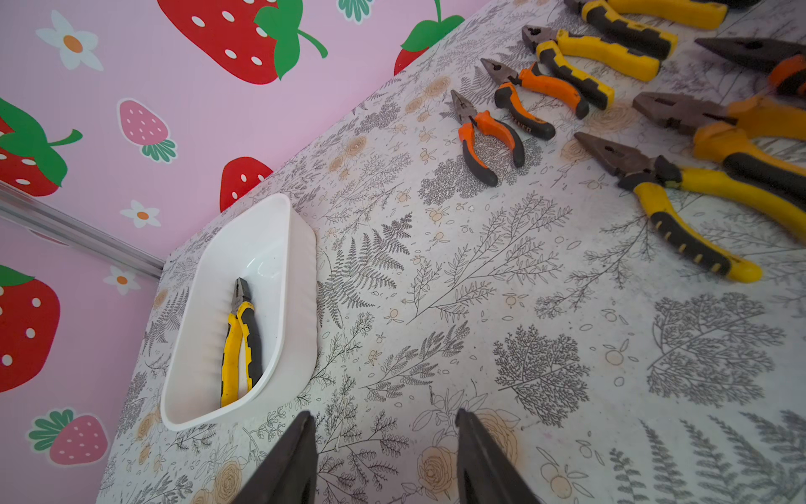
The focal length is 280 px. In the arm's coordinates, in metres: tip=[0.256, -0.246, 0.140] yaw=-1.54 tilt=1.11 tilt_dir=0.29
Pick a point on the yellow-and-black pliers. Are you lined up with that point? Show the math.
Yellow-and-black pliers: at (645, 175)
Spot straight below the gripper: (479, 438)
Error right in the image: about 0.148 m
Error up in the image: about 0.152 m
Image right, in the arm's axes = (cos(yaw), sin(yaw)) = (cos(-1.54), sin(-1.54)) = (0.031, -1.000)
Image up, in the arm's axes = (-sin(yaw), cos(yaw)) = (1.000, 0.031)
Move = error right * image right + error up * image up = 0.148 * (0.031, -1.000) + 0.152 * (1.000, 0.031) = (0.157, -0.143) m
Goal = tip + move = (0.256, -0.246) + (0.157, -0.143) = (0.413, -0.389) m
Length of the move = sqrt(0.157^2 + (-0.143)^2) = 0.212 m
Lined up (within 0.02 m)? 0.212 >= 0.02, so no
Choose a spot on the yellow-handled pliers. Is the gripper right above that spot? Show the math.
Yellow-handled pliers: at (242, 331)
Spot straight below the gripper: (479, 438)
Error right in the image: about -0.259 m
Error up in the image: about 0.108 m
Image right, in the arm's axes = (cos(yaw), sin(yaw)) = (cos(-1.54), sin(-1.54)) = (0.031, -1.000)
Image up, in the arm's axes = (-sin(yaw), cos(yaw)) = (1.000, 0.031)
Move = error right * image right + error up * image up = -0.259 * (0.031, -1.000) + 0.108 * (1.000, 0.031) = (0.100, 0.262) m
Goal = tip + move = (0.256, -0.246) + (0.100, 0.262) = (0.356, 0.016) m
Length of the move = sqrt(0.100^2 + 0.262^2) = 0.280 m
Lined up (within 0.02 m)? 0.280 >= 0.02, so no
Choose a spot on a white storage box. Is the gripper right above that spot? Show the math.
White storage box: at (261, 249)
Spot straight below the gripper: (479, 438)
Error right in the image: about -0.275 m
Error up in the image: about 0.229 m
Image right, in the arm's axes = (cos(yaw), sin(yaw)) = (cos(-1.54), sin(-1.54)) = (0.031, -1.000)
Image up, in the arm's axes = (-sin(yaw), cos(yaw)) = (1.000, 0.031)
Move = error right * image right + error up * image up = -0.275 * (0.031, -1.000) + 0.229 * (1.000, 0.031) = (0.220, 0.282) m
Goal = tip + move = (0.256, -0.246) + (0.220, 0.282) = (0.476, 0.036) m
Length of the move = sqrt(0.220^2 + 0.282^2) = 0.358 m
Lined up (within 0.02 m)? 0.358 >= 0.02, so no
